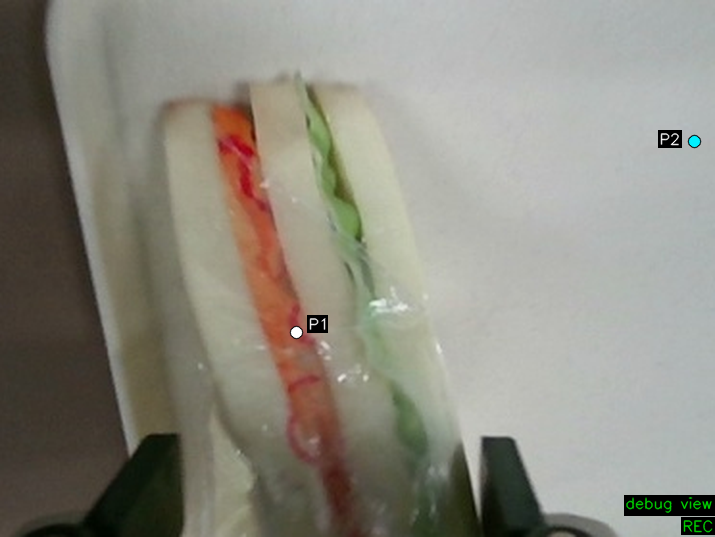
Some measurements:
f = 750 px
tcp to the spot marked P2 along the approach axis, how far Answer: 6.3 cm
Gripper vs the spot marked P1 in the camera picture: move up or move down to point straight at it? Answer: up
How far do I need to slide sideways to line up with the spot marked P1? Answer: 0.5 cm to the left
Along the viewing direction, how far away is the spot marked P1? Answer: 13.5 cm
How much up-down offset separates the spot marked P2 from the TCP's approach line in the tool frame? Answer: 6.7 cm up
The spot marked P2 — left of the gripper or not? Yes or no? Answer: no
